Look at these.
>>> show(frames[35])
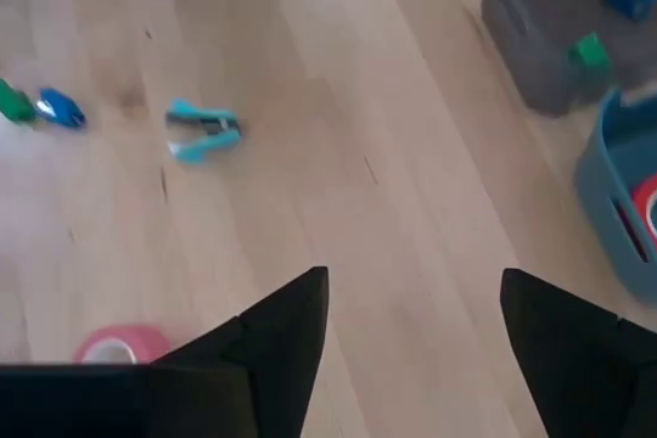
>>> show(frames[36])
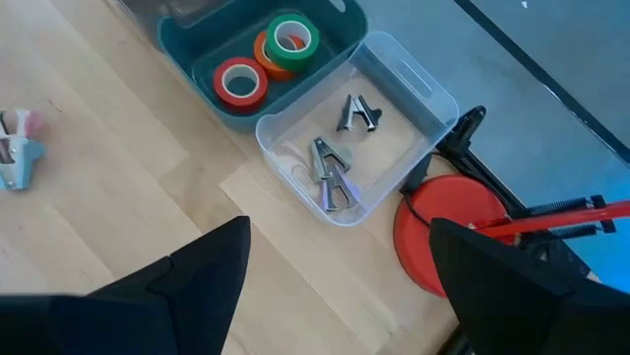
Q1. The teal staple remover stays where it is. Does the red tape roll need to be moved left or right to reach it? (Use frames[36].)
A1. left

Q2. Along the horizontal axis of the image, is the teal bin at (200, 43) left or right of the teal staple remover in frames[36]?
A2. right

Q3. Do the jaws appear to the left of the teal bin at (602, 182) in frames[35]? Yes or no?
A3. yes

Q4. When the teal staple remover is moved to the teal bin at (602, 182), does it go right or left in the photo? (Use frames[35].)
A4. right

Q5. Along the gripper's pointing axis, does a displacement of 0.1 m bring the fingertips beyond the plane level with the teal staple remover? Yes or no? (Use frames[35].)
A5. no

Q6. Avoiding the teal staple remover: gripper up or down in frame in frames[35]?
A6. down

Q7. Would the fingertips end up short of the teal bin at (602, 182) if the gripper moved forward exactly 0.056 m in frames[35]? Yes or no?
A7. yes

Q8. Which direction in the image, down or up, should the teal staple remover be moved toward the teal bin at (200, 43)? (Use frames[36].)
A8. up

